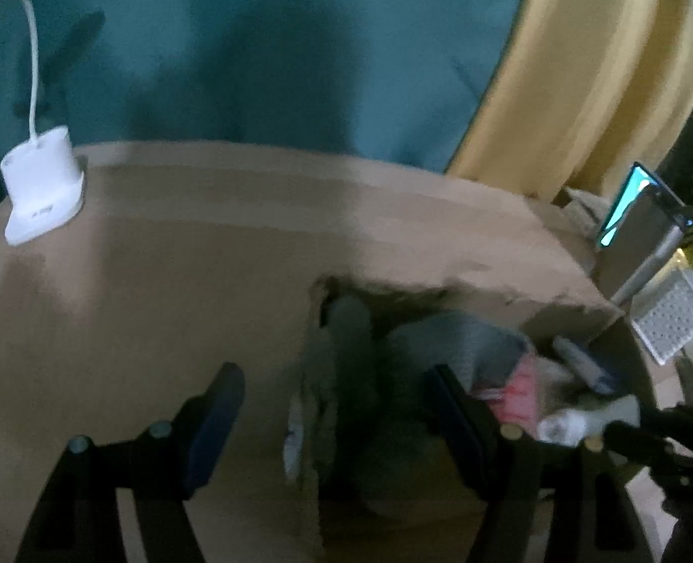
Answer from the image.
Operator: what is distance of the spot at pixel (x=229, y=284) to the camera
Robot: Roughly 20.9 cm from the viewpoint.
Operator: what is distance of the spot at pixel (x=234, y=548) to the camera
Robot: Roughly 10.3 cm from the viewpoint.
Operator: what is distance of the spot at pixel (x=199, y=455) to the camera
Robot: Roughly 6.7 cm from the viewpoint.
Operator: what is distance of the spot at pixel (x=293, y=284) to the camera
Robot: Roughly 22.2 cm from the viewpoint.
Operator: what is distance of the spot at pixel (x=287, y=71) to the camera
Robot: Roughly 27.7 cm from the viewpoint.
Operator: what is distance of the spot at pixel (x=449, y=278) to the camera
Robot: Roughly 26.3 cm from the viewpoint.
